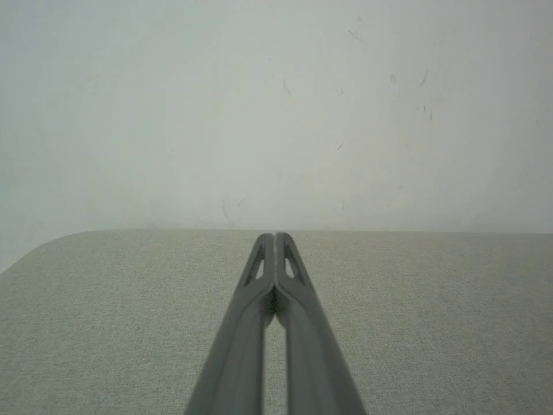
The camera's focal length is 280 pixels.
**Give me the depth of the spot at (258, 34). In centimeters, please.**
47.6 cm, roughly.

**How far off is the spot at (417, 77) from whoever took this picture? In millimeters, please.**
Approximately 527 mm.

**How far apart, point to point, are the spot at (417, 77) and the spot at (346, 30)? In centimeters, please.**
16.7 cm or so.

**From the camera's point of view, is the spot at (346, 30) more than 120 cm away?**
no

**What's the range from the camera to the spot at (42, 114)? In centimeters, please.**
Its depth is about 51.1 cm.

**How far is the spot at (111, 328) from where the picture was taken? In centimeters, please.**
Its depth is about 27.7 cm.

